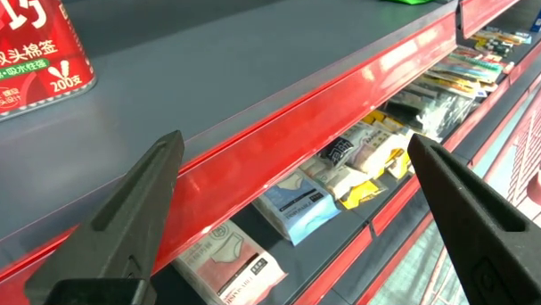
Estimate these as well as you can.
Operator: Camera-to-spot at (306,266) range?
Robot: The scene depth at the spot at (306,266) is 20.9 inches.
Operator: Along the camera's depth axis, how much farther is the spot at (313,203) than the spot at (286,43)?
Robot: With the spot at (286,43) set to zero depth, the spot at (313,203) sits at 12.7 inches.
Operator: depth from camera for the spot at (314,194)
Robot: Relative to the camera, the spot at (314,194) sits at a depth of 22.9 inches.
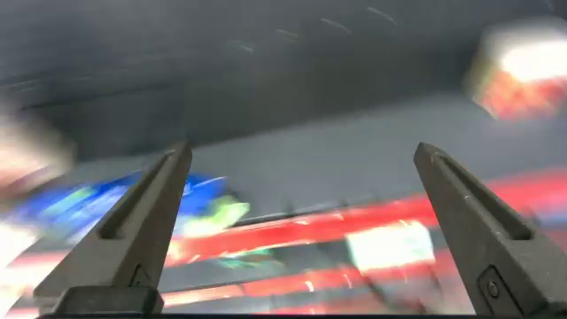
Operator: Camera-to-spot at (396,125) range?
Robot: The scene depth at the spot at (396,125) is 15.8 inches.
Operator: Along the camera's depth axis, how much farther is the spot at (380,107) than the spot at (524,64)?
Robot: With the spot at (524,64) set to zero depth, the spot at (380,107) sits at 4.0 inches.
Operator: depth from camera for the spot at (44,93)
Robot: Relative to the camera, the spot at (44,93) sits at a depth of 21.5 inches.
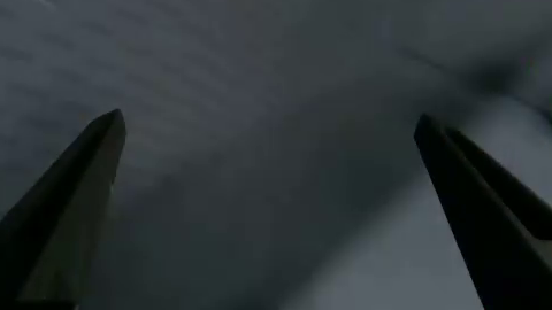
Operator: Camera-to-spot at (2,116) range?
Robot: The scene depth at the spot at (2,116) is 8.9 inches.
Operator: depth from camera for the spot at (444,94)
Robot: Relative to the camera, the spot at (444,94) sits at a depth of 19.1 inches.
